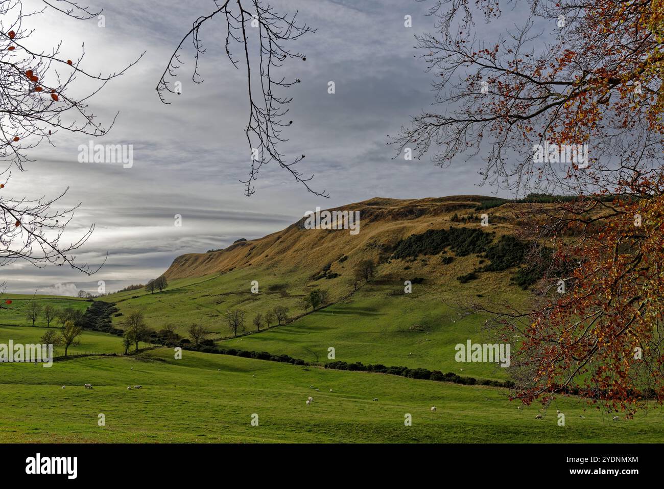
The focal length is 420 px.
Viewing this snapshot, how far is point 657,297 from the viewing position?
804 cm

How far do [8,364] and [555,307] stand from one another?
175 feet

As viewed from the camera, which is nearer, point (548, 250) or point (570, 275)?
point (570, 275)

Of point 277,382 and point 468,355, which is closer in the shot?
point 277,382

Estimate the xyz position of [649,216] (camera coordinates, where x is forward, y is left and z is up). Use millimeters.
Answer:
(7871, -5974, 519)

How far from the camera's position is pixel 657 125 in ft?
30.7

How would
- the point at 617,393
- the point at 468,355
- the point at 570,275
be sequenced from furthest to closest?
the point at 468,355 > the point at 570,275 > the point at 617,393

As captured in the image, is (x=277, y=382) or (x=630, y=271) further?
(x=277, y=382)

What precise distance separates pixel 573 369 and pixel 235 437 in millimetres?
13966

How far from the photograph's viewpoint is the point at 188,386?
38.4m

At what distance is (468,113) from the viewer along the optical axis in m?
10.1

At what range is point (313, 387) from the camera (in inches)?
1748

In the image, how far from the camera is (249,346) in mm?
72438

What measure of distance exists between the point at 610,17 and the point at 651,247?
5.27 meters

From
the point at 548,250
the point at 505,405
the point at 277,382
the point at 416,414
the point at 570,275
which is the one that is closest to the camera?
the point at 570,275

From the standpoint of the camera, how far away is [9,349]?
2131 inches

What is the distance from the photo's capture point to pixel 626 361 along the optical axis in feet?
28.1

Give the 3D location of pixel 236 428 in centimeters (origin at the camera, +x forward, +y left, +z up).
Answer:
(2081, 477, -917)

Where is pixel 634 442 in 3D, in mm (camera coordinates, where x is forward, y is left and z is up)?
(20938, -15123, -9920)

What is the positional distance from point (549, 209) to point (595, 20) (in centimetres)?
441

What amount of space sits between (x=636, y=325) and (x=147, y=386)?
3874cm

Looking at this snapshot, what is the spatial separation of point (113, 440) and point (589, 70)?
1838cm

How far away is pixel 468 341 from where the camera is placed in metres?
61.2
